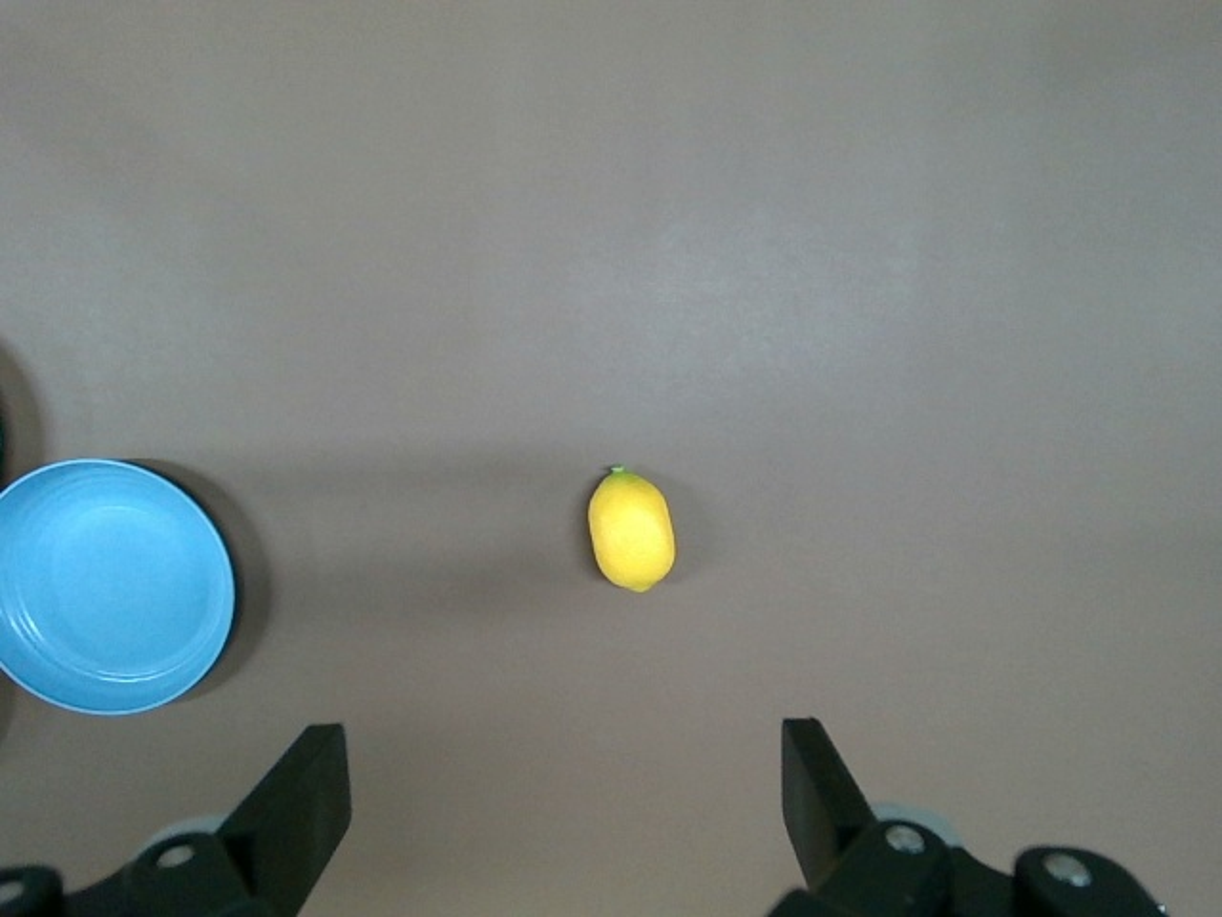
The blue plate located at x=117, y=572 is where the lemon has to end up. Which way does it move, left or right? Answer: left
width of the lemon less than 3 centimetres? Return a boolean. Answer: False
